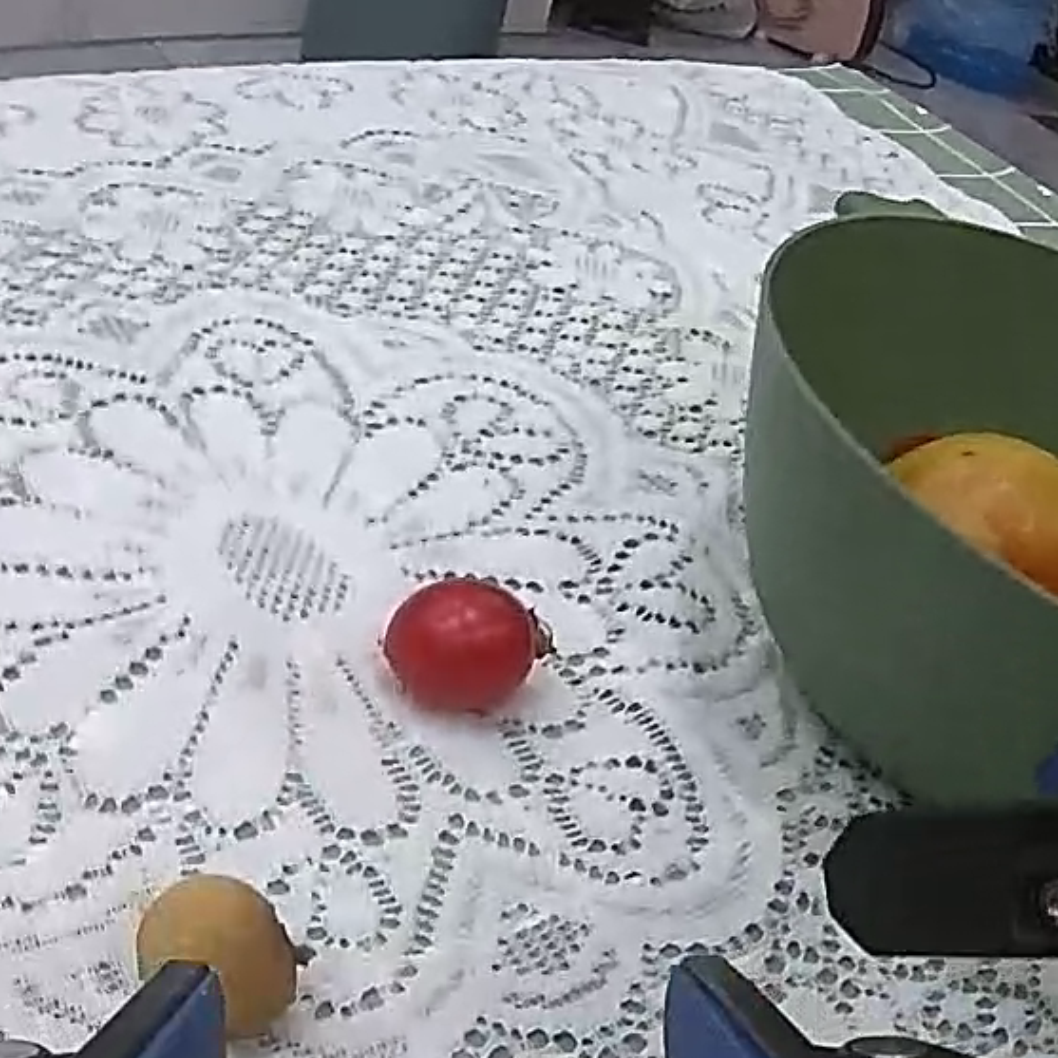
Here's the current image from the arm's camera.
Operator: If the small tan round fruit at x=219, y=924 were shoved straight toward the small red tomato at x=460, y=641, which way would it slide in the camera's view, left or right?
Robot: right
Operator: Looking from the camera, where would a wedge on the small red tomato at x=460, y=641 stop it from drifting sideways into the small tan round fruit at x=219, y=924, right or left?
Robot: left
